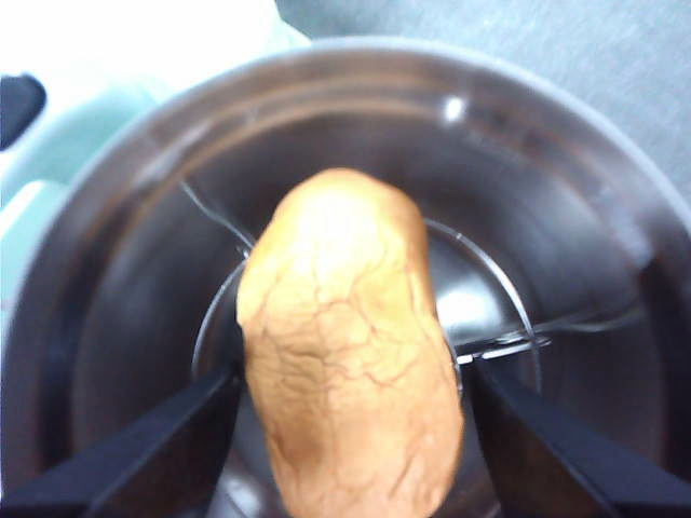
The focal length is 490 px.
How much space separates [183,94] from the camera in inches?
4.08

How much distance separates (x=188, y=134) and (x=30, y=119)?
0.147 feet

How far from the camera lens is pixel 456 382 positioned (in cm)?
10.8

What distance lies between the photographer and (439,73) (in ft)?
0.346

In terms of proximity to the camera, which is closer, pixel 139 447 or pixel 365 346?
pixel 139 447

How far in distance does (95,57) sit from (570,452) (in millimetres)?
159

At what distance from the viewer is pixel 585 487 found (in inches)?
2.81

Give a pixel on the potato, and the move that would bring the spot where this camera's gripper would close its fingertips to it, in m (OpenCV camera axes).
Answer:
(352, 344), offset (-0.001, -0.011, -0.020)

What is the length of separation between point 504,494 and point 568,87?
219 mm

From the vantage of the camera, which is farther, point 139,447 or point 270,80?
point 270,80

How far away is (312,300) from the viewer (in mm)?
104

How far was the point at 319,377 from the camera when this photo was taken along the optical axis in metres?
0.103

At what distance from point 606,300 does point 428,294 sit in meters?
0.045

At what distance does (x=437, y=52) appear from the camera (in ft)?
0.339

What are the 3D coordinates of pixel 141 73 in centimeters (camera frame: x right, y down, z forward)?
(-6.7, -5.8, 15.4)

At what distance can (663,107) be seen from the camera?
0.250 m

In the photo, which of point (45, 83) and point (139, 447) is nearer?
point (139, 447)

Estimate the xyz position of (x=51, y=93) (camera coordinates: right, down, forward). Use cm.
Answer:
(-7.6, -4.1, 12.3)
